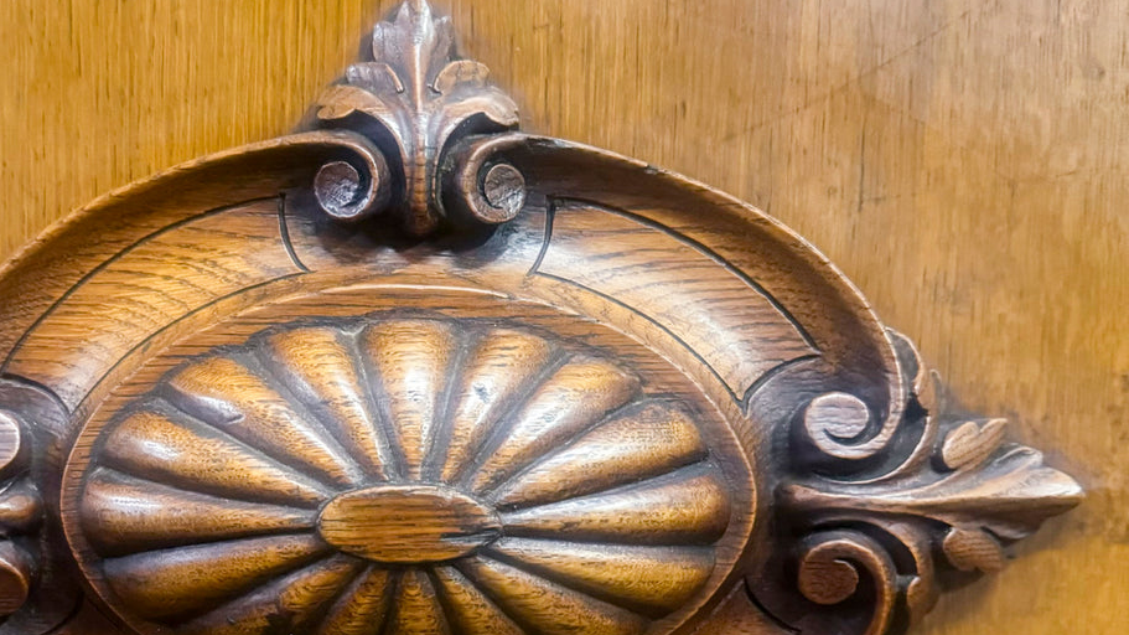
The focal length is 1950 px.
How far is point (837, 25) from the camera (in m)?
0.45
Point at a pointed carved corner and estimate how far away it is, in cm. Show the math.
Pixel: (912, 495)
Edge pixels: (790, 522), (1063, 471)
Size in pixels = sqrt((1063 - 790)^2 + (522 - 471)^2) = 278 px
Actual size: about 6.4 cm
Distance = focal length * actual size / size in pixels = 1950 * 6.4 / 278 = 44.9 cm
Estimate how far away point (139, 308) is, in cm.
45.0
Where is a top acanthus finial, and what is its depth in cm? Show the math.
Pixel: (420, 130)
Edge pixels: (378, 24), (459, 223)
Size in pixels = sqrt((459 - 378)^2 + (223 - 24)^2) = 215 px
Actual size: about 4.8 cm
Distance = focal length * actual size / size in pixels = 1950 * 4.8 / 215 = 43.5 cm
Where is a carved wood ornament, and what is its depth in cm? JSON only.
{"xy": [418, 486], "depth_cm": 42.7}
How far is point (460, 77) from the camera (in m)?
0.44
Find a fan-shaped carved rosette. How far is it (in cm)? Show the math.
Pixel: (403, 507)
Edge pixels: (78, 512), (729, 507)
Size in pixels = sqrt((729 - 78)^2 + (512 - 507)^2) = 651 px
Actual size: about 14.6 cm
Distance = focal length * actual size / size in pixels = 1950 * 14.6 / 651 = 43.7 cm
